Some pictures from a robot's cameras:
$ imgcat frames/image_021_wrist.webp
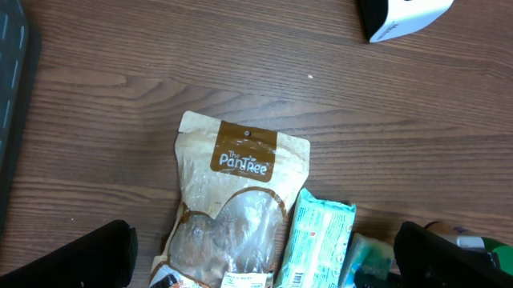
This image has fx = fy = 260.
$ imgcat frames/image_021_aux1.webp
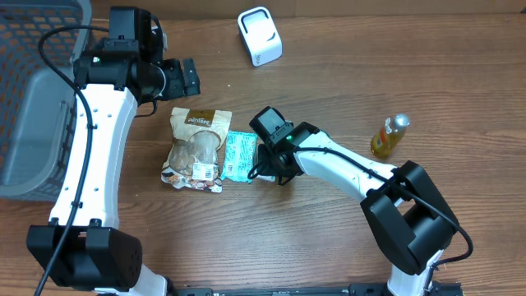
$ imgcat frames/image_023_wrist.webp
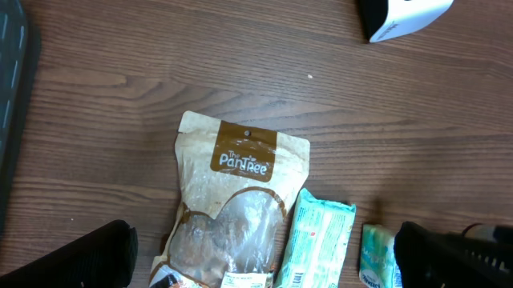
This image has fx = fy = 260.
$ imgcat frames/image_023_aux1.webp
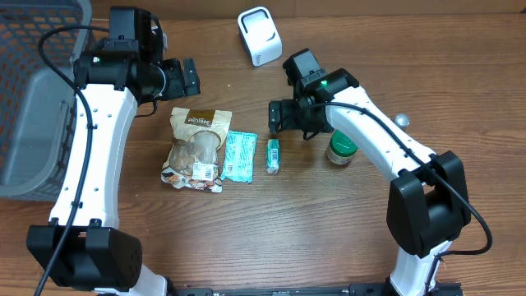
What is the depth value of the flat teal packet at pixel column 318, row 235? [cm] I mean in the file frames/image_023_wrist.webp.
30.6 centimetres
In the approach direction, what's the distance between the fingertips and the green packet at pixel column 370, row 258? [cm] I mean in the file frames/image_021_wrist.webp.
15.0 centimetres
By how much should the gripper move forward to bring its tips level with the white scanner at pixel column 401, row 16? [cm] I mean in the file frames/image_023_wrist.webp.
25.3 centimetres
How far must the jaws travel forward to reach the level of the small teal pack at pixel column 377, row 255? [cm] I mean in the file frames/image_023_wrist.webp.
14.9 centimetres
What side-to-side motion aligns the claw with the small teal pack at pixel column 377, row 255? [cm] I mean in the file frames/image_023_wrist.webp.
right: 14.4 centimetres
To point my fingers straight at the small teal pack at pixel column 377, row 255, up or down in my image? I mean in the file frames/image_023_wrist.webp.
down
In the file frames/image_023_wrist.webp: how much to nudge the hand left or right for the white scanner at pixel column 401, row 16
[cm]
right: 16.1 centimetres
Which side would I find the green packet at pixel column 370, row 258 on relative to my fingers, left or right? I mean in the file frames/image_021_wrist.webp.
right
